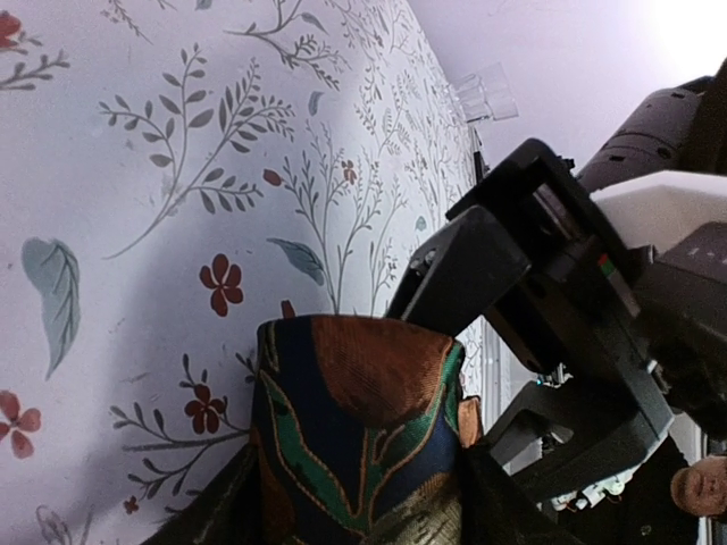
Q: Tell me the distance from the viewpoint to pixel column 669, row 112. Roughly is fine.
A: about 11 cm
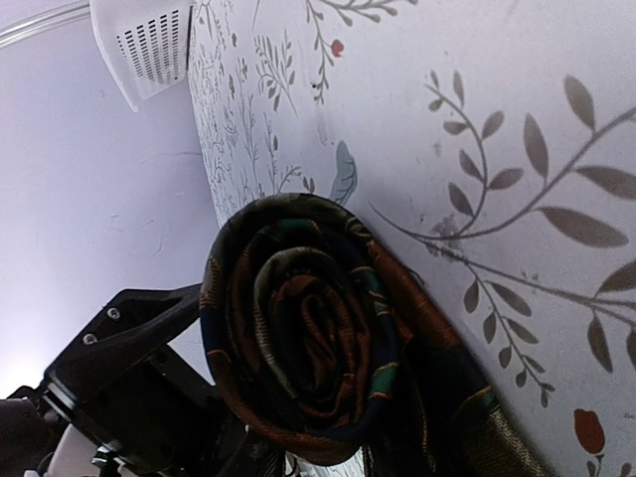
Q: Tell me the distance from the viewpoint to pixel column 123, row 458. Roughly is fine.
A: about 12 cm
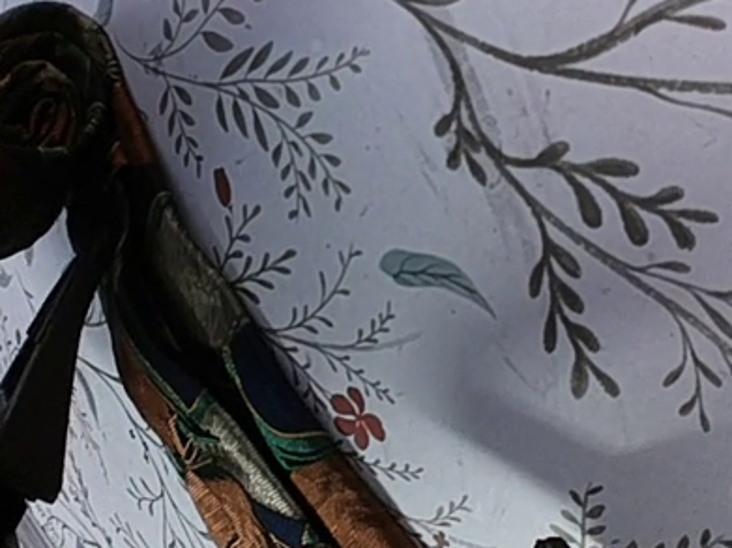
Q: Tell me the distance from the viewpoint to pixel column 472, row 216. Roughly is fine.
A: about 10 cm
